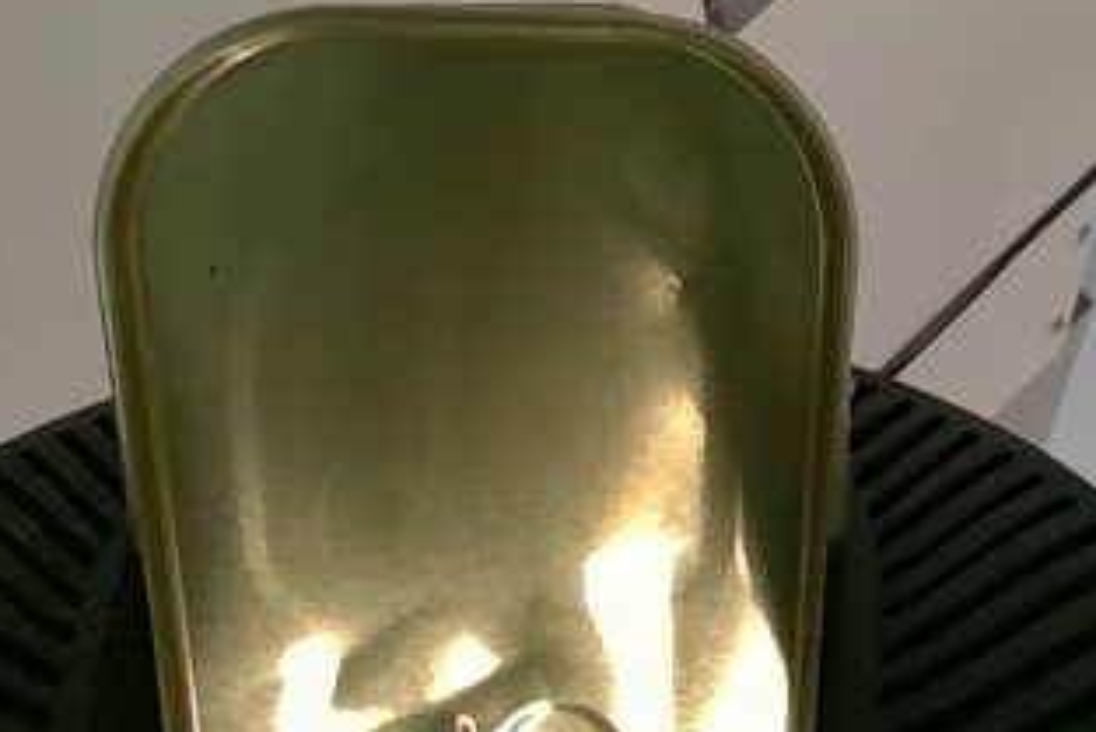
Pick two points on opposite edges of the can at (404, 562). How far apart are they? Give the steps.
Physical size ≈ 5.2 cm
Edge pixels: (145, 562), (821, 562)
Apparent size = 821 − 145 = 676 px
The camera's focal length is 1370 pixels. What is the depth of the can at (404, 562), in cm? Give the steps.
Distance = focal length × physical size ÷ apparent size = 1370 × 5.2 ÷ 676 = 10.5 cm
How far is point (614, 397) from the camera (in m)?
0.105
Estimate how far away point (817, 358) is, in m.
0.104
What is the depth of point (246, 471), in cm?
10.5
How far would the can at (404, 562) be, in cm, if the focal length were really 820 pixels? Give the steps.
Distance = focal length × physical size ÷ apparent size = 820 × 5.2 ÷ 676 = 6.3 cm
